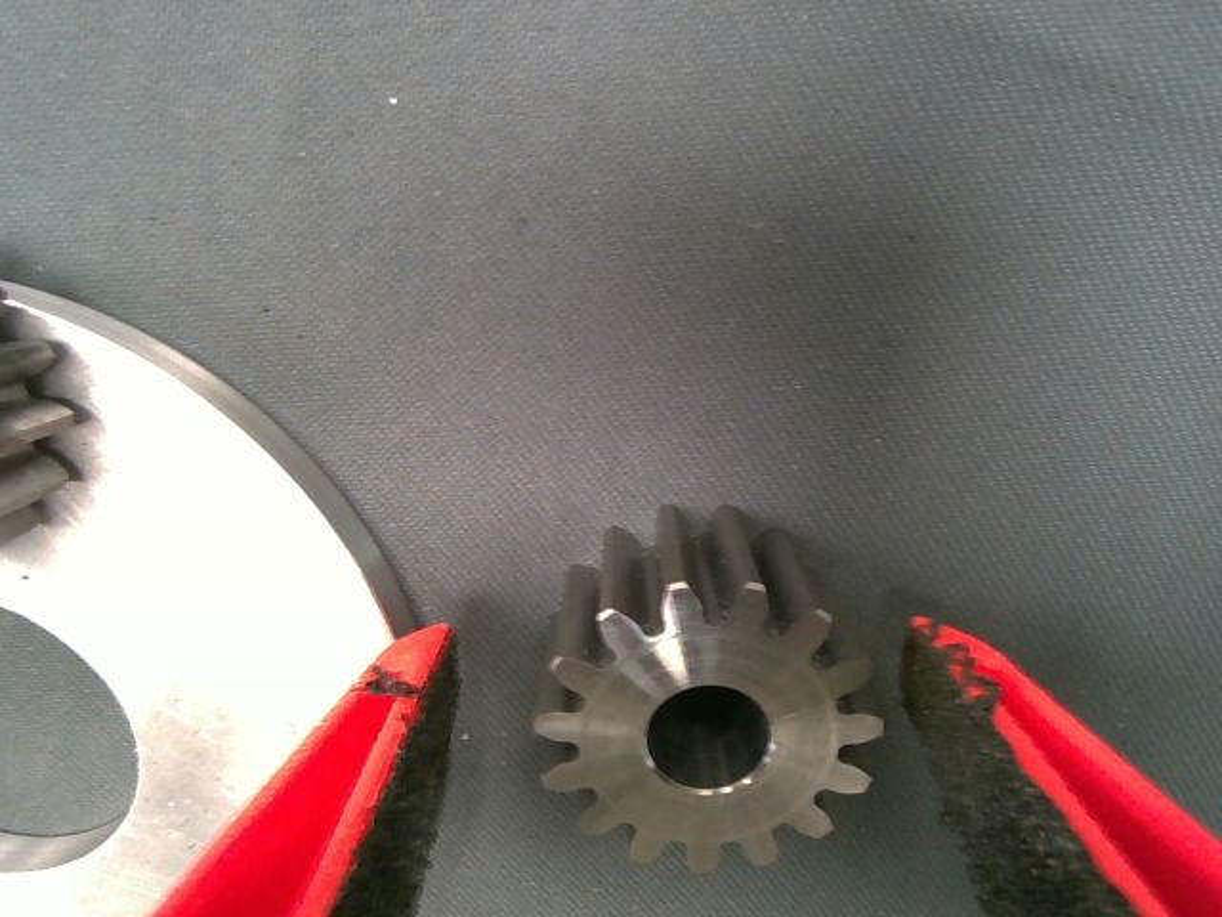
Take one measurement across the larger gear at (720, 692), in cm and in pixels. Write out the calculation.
Real size ~ 3.9 cm
Edges: (552, 656), (881, 727)
Apparent size = sqrt((881 - 552)**2 + (727 - 656)**2) = 337 px
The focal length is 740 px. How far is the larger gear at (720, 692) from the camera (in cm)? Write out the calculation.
Depth = focal length * real size / apparent size = 740 * 3.9 / 337 = 8.6 cm
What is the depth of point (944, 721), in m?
0.08
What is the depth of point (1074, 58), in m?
0.09
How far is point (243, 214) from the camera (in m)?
0.10
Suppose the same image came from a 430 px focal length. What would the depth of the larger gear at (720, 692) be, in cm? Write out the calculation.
Depth = focal length * real size / apparent size = 430 * 3.9 / 337 = 5.0 cm
